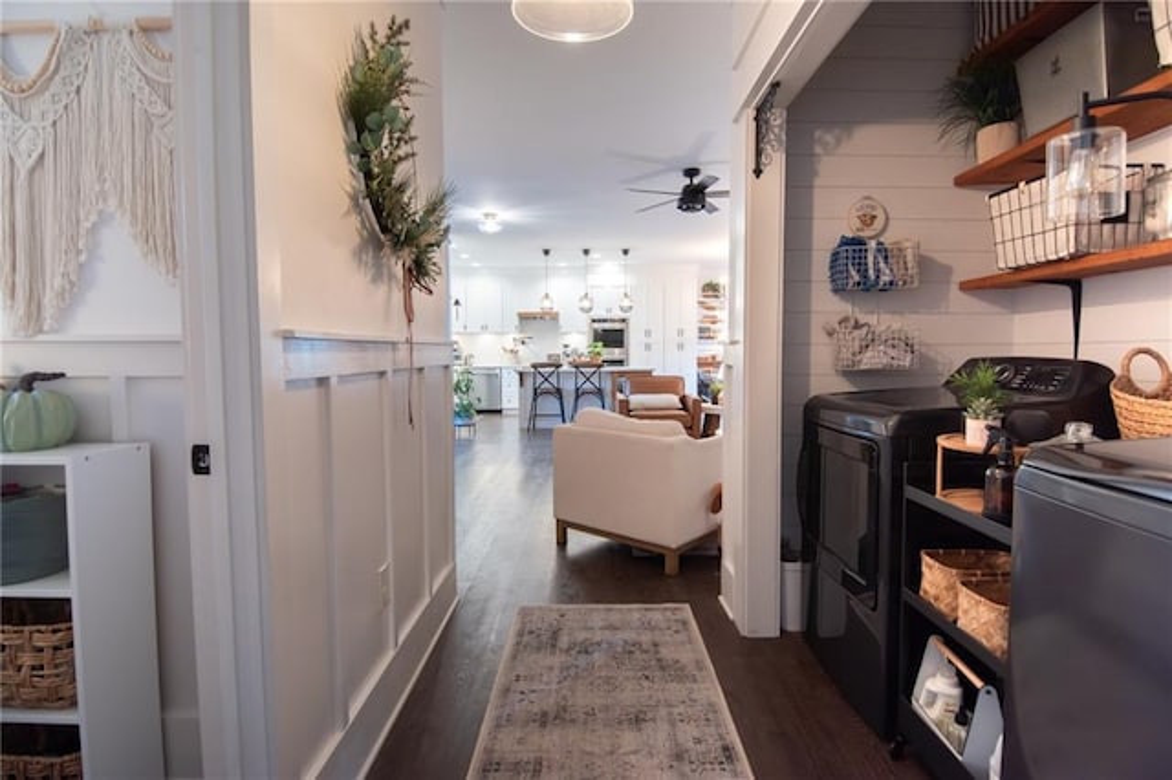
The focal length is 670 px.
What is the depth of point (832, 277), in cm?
223.9
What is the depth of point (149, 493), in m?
1.498
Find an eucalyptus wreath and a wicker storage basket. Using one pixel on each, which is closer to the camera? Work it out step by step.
Eucalyptus wreath: pixel (390, 156), depth ≈ 165.5 cm
Wicker storage basket: pixel (954, 572), depth ≈ 150.3 cm
Compare the depths: 150.3 < 165.5
Closer to the camera: wicker storage basket
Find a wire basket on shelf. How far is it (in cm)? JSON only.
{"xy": [1061, 238], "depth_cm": 163.7}
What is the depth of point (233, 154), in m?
1.205
